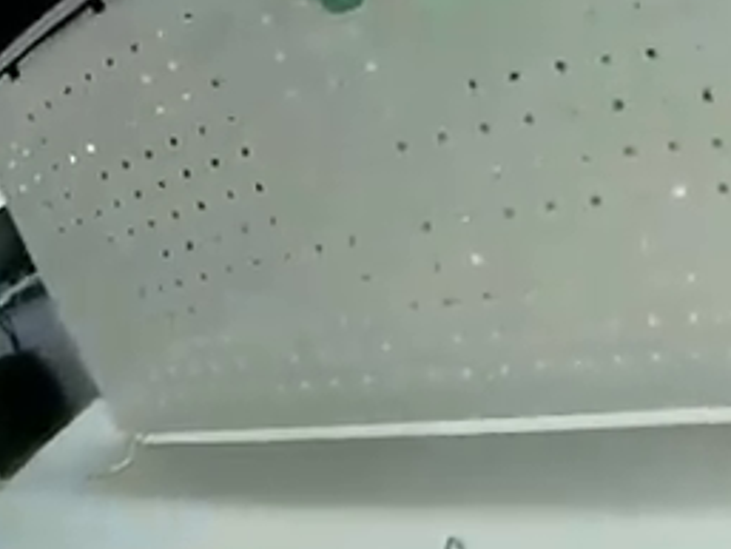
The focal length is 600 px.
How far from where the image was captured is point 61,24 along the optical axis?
384.4 centimetres

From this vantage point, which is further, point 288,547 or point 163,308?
point 163,308

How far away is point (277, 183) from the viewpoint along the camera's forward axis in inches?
15.44

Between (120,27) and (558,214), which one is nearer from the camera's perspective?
(558,214)

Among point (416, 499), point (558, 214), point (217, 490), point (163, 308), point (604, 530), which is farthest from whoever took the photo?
point (163, 308)

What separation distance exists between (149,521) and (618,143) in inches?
16.63

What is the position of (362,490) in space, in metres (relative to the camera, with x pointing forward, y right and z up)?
(0.386, 0.000, -0.144)

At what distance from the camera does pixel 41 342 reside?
2.46 meters

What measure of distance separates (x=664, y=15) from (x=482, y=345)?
0.24 m

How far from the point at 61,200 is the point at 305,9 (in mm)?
271

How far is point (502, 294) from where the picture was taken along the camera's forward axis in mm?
368

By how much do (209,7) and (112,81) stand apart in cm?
9.9

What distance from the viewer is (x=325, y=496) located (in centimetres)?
39.1

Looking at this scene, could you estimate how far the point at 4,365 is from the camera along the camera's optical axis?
7.595ft

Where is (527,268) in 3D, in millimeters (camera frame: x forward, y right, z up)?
(356, 97, 6)

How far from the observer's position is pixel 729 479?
291 millimetres

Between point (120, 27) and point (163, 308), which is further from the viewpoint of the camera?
point (163, 308)

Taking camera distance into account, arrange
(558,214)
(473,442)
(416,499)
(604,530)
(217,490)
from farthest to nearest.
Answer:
(217,490), (473,442), (416,499), (558,214), (604,530)

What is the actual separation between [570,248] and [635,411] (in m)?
0.12

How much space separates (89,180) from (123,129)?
6.1 cm

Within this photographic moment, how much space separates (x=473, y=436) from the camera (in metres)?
0.41

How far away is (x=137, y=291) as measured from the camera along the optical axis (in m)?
0.48

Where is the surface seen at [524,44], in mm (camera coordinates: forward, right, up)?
(307, 88, 129)
